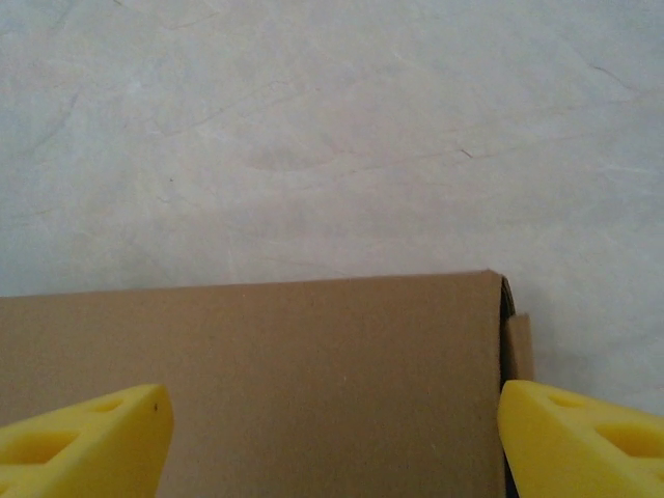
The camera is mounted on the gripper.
closer to viewer the surface at (586, 192) vs the surface at (378, 145): the surface at (586, 192)
the surface at (329, 454) depth beyond the surface at (76, 407): 4.3 cm
the surface at (586, 192)–the surface at (585, 155) distance: 1.4 cm
